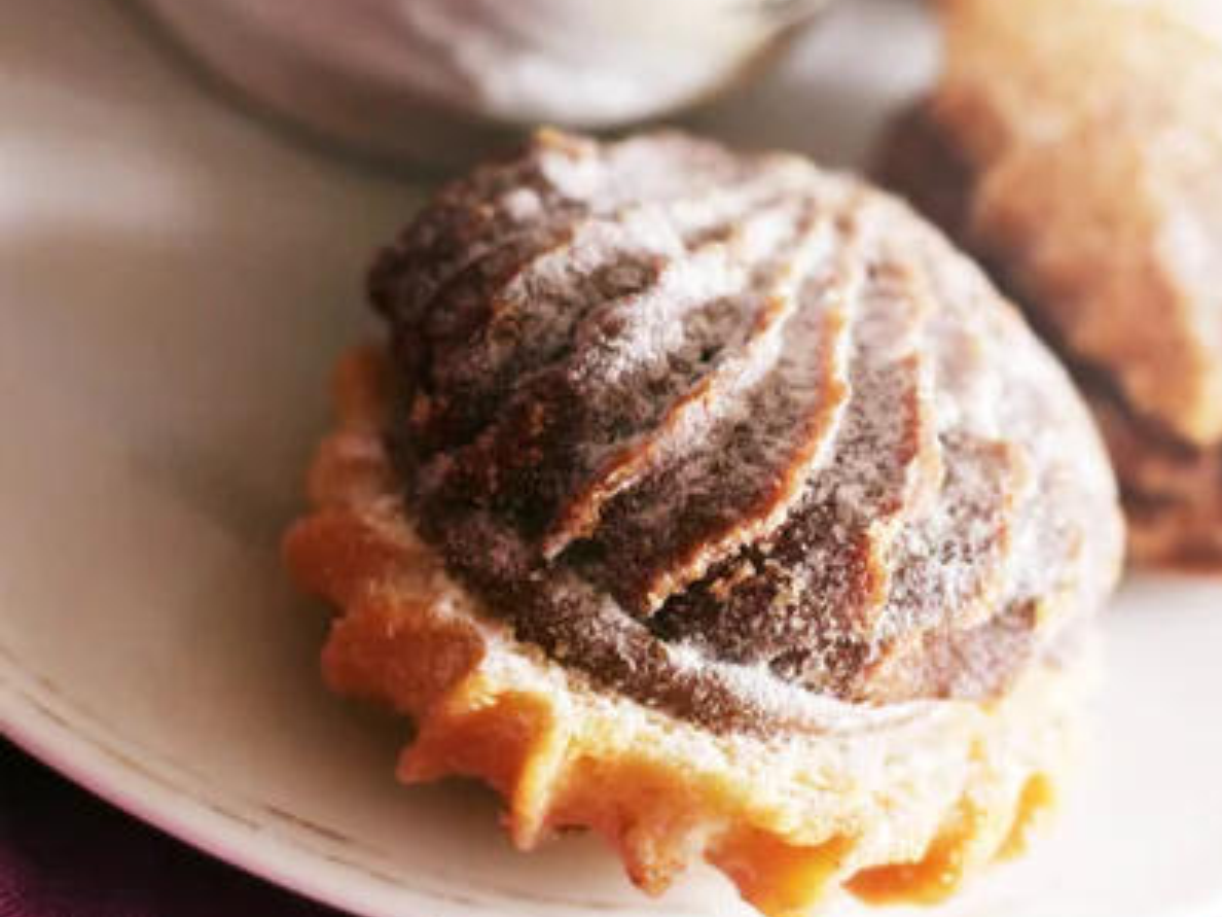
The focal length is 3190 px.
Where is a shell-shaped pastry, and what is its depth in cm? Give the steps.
Position in the image: (714, 523)
Endpoints: (368, 282), (1059, 764)
Size in pixels = √((1059 - 368)² + (764 - 282)²) = 842 px
Real size ≈ 5.5 cm
Distance = focal length · real size / size in pixels = 3190 · 5.5 / 842 = 20.8 cm
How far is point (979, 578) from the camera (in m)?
0.21
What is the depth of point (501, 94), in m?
0.24
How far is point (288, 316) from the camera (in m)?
0.23
